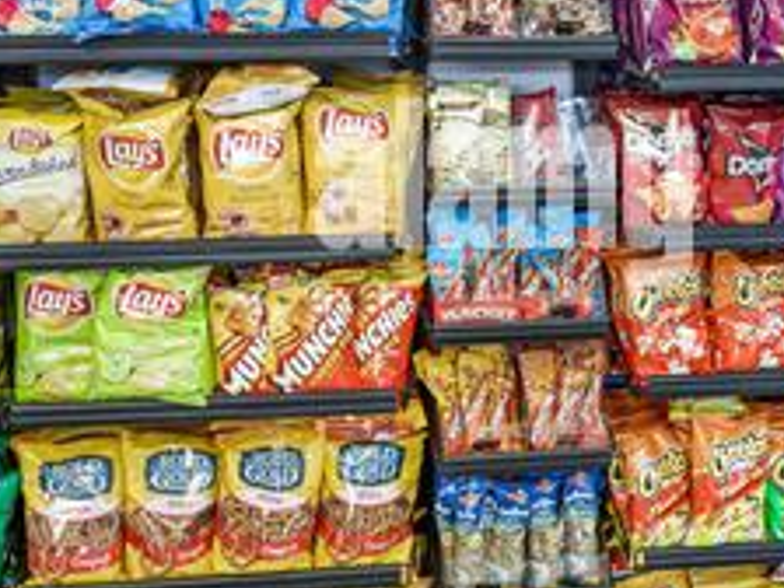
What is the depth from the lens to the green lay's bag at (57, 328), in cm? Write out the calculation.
Edges: (58, 271), (55, 403)
Real size across the line of sight: about 25.9 cm
Size in the image = sqrt((58 - 55)^2 + (403 - 271)^2) = 132 px
Focal length: about 1170 px
Depth = focal length * real size / size in the image = 1170 * 25.9 / 132 = 229.6 cm
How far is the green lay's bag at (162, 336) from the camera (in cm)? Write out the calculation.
Edges: (154, 270), (154, 400)
Real size across the line of sight: about 25.6 cm
Size in the image = 400 - 270 = 130 px
Depth = focal length * real size / size in the image = 1170 * 25.6 / 130 = 230.4 cm
